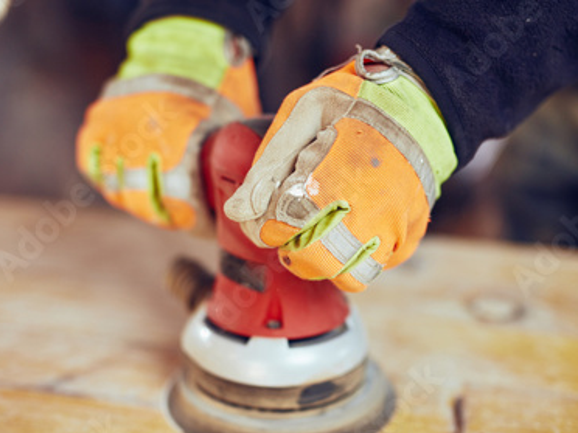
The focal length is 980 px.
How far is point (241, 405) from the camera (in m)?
0.656
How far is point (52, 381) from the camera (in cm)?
72.9
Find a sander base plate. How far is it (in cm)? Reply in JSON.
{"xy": [278, 422], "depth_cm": 65.5}
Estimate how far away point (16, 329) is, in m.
0.811
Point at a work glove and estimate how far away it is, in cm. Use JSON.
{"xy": [348, 173], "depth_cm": 55.3}
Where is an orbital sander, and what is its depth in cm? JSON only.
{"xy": [268, 340], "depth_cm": 64.7}
